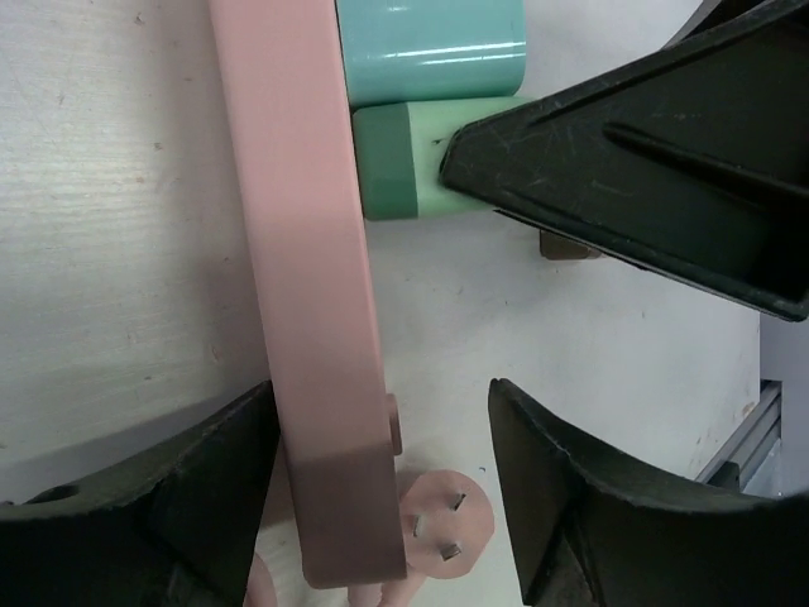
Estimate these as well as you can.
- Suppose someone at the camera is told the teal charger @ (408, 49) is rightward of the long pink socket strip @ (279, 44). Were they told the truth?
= yes
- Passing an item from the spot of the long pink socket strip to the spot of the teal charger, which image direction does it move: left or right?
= right
